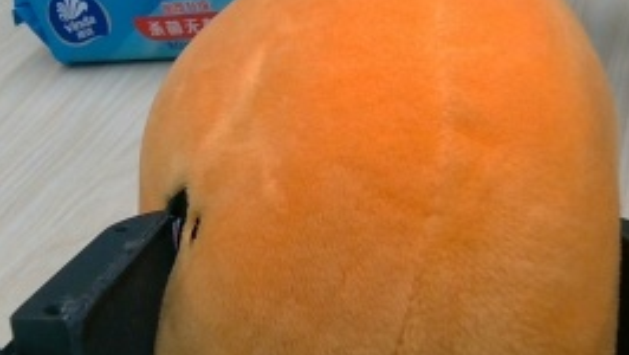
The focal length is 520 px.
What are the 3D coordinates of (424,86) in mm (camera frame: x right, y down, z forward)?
(14, -12, 67)

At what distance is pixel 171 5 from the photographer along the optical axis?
0.26 meters

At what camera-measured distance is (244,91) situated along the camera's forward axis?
0.08 m

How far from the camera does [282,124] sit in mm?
71

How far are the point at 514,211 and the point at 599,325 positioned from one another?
2.0 centimetres

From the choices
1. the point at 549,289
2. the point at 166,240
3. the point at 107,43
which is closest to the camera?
the point at 549,289

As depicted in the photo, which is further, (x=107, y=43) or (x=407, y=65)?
(x=107, y=43)

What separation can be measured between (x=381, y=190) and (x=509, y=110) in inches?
0.77

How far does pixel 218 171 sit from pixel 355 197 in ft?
0.07

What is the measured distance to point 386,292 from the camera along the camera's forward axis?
0.195 ft

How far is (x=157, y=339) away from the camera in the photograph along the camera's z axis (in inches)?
3.08

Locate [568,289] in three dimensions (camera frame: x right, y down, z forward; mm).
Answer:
(31, 14, 61)

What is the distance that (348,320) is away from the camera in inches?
2.35

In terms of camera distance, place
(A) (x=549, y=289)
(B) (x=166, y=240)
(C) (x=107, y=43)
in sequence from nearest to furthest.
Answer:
(A) (x=549, y=289)
(B) (x=166, y=240)
(C) (x=107, y=43)

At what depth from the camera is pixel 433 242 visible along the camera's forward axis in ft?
0.20

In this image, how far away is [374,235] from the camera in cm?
6.1

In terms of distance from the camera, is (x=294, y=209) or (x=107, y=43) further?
(x=107, y=43)

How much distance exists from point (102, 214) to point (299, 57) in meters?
0.17

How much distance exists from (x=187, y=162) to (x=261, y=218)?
0.067ft

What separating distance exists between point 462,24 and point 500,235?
3.0 centimetres

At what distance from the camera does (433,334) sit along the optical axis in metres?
0.06

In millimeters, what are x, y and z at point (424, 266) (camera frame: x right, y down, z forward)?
(13, 10, 60)
